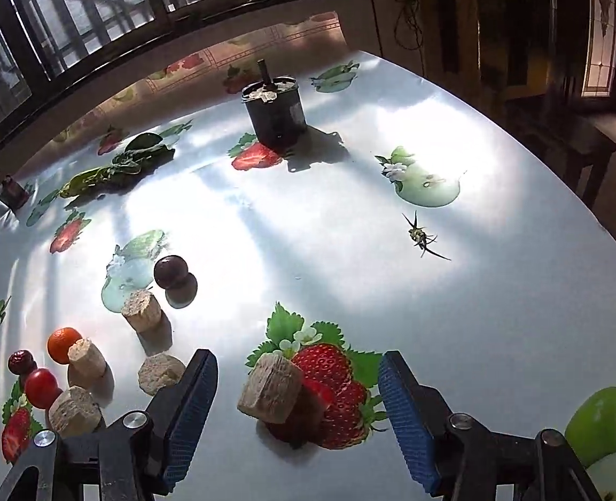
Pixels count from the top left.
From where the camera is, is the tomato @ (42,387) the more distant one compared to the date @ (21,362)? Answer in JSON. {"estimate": false}
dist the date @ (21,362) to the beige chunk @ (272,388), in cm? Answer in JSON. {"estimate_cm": 24.4}
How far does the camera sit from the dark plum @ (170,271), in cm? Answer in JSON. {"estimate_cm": 22.1}
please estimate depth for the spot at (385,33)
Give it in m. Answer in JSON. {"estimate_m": 1.104}
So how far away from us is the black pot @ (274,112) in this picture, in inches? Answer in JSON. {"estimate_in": 12.2}
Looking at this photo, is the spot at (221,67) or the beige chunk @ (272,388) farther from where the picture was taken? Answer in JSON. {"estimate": "spot at (221,67)"}
